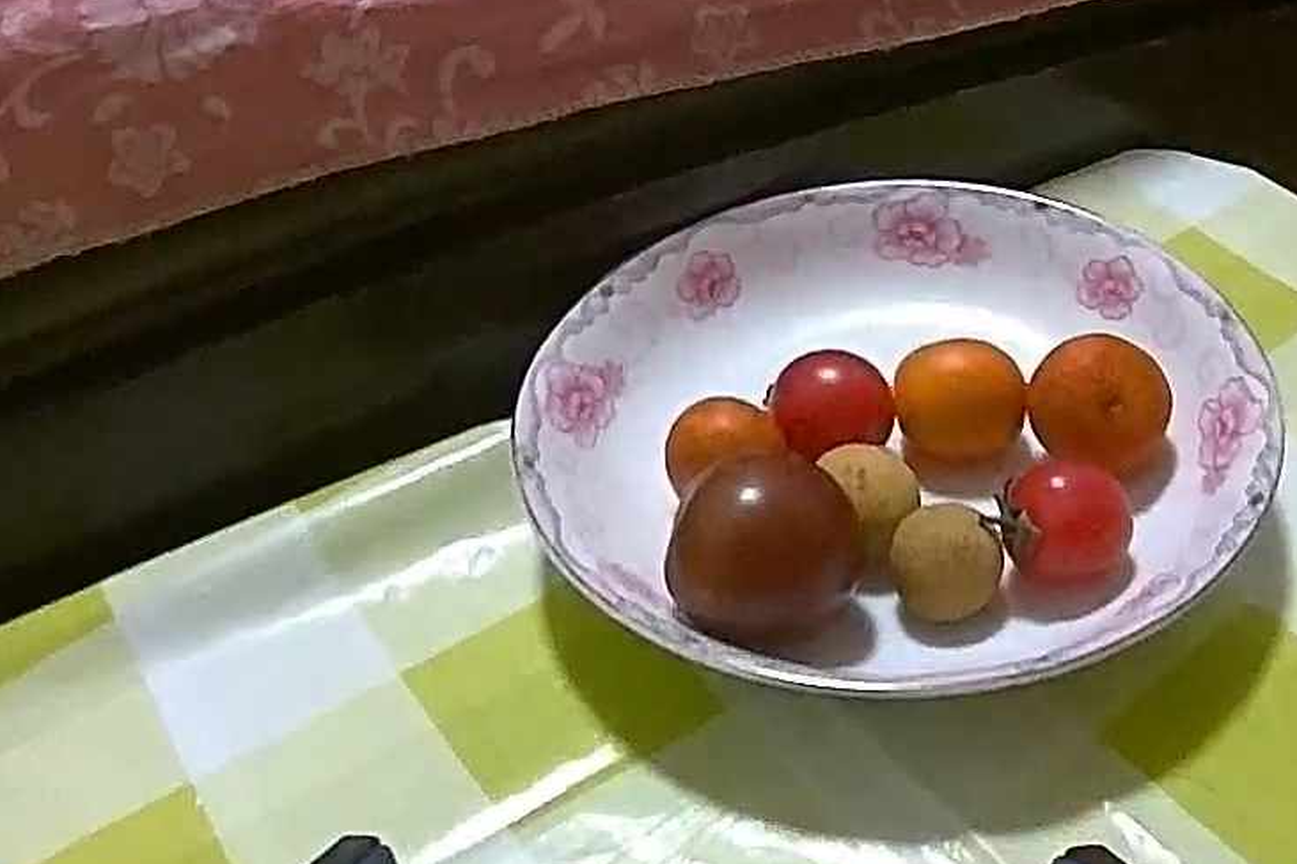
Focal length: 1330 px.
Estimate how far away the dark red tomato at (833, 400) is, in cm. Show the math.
Physical size: about 2.9 cm
Edges: (771, 413), (890, 389)
Size in pixels = sqrt((890 - 771)^2 + (413 - 389)^2) = 121 px
Depth = focal length * physical size / size in pixels = 1330 * 2.9 / 121 = 31.9 cm
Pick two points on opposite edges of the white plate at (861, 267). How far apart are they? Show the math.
Physical size: about 18.0 cm
Edges: (513, 438), (1281, 438)
Size in pixels = 1281 - 513 = 768 px
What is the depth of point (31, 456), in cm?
31.1
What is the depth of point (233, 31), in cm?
29.3
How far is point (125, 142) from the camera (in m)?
0.296
